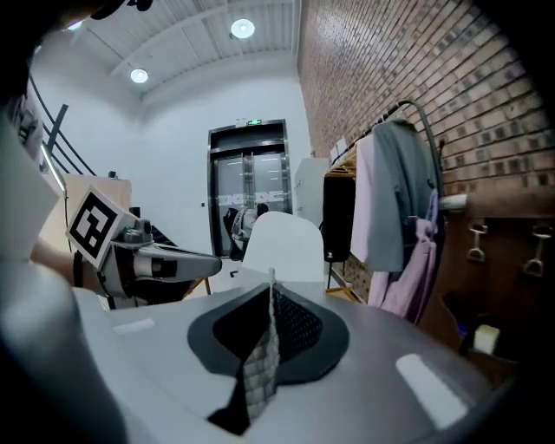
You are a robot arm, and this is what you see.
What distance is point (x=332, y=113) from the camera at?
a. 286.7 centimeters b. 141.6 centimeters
b.
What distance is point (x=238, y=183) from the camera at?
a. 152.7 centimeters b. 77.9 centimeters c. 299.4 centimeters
c.
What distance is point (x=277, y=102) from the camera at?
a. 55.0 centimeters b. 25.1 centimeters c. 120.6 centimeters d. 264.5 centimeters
d.
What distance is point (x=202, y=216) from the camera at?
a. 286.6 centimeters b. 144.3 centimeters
a.
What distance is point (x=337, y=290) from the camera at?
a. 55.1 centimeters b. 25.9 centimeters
a.
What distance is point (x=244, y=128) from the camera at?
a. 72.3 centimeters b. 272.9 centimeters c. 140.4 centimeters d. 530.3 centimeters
b.
